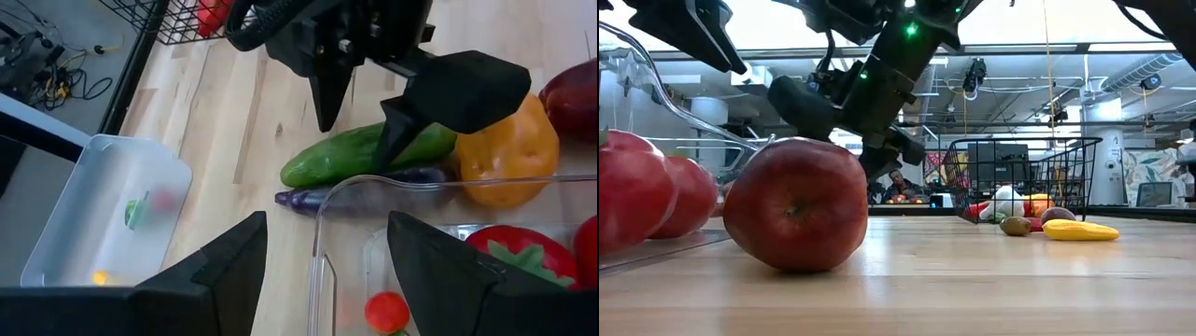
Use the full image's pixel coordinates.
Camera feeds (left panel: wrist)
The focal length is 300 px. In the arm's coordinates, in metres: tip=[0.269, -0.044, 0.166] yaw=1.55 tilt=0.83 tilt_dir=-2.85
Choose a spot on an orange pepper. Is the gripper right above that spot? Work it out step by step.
Orange pepper: pixel (508, 150)
Going straight down, the gripper lands at: (378, 272)
Gap right in the image ≈ 0.103 m
Gap up in the image ≈ 0.071 m
Image right, in the arm's axes = (cos(yaw), sin(yaw)) = (cos(1.55), sin(1.55)) = (0.021, 1.000)
Image up, in the arm's axes = (-sin(yaw), cos(yaw)) = (-1.000, 0.021)
Move = gap right × image right + gap up × image up = 0.103 × (0.021, 1.000) + 0.071 × (-1.000, 0.021) = (-0.069, 0.104) m
New position = tip + move = (0.269, -0.044) + (-0.069, 0.104) = (0.200, 0.060) m
Distance to move = √((-0.069)² + 0.104²) = 0.125 m
Lined up (within 0.02 m)? 0.125 ≥ 0.02, so no
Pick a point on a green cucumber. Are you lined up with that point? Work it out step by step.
Green cucumber: pixel (359, 154)
Going straight down, the gripper lands at: (378, 272)
Gap right in the image ≈ -0.003 m
Gap up in the image ≈ 0.098 m
Image right, in the arm's axes = (cos(yaw), sin(yaw)) = (cos(1.55), sin(1.55)) = (0.021, 1.000)
Image up, in the arm's axes = (-sin(yaw), cos(yaw)) = (-1.000, 0.021)
Move = gap right × image right + gap up × image up = -0.003 × (0.021, 1.000) + 0.098 × (-1.000, 0.021) = (-0.098, -0.001) m
New position = tip + move = (0.269, -0.044) + (-0.098, -0.001) = (0.171, -0.045) m
Distance to move = √((-0.098)² + (-0.001)²) = 0.098 m
Lined up (within 0.02 m)? 0.098 ≥ 0.02, so no
